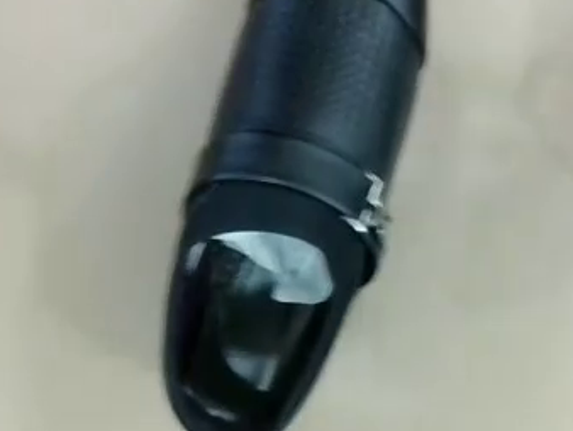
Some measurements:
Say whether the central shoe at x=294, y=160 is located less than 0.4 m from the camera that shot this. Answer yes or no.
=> Yes.
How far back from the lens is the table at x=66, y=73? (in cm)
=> The estimated depth of the table at x=66, y=73 from the camera is 29.9 cm.
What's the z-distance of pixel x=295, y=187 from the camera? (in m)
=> From where the picture was taken, pixel x=295, y=187 is about 0.220 m away.
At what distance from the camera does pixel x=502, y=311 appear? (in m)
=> The range from the camera to pixel x=502, y=311 is 0.322 m.
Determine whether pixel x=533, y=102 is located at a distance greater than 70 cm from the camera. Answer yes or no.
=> No.
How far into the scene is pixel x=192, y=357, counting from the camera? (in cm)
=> Pixel x=192, y=357 lies at roughly 25.0 cm from the camera.
